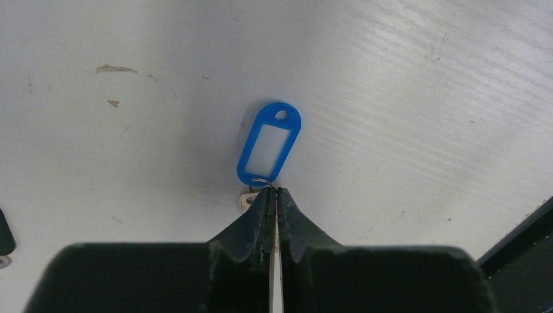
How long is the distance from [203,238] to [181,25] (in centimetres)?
12.6

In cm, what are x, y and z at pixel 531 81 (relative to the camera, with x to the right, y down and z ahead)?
(10.8, -3.3, 12.0)

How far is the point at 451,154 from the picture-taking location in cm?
14.1

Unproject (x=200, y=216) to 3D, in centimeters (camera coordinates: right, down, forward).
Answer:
(-4.8, 3.5, 17.0)

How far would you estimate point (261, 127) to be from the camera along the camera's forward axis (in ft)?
0.444

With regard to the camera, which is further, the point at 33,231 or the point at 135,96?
the point at 33,231

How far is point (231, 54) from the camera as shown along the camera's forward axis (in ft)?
0.383

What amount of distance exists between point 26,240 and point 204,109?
0.536 ft

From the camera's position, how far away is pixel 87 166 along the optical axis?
151mm

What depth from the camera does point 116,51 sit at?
0.117 m

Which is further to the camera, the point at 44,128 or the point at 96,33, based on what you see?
the point at 44,128

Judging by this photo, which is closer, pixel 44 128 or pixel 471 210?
pixel 44 128

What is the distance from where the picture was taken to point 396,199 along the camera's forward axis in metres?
0.158

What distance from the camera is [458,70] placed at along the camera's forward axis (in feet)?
0.386

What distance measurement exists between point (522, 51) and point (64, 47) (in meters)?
0.188

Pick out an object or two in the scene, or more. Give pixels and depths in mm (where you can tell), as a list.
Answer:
- tagged key (248, 200)
- tag (269, 143): 140 mm

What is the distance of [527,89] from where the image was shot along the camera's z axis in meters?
0.122
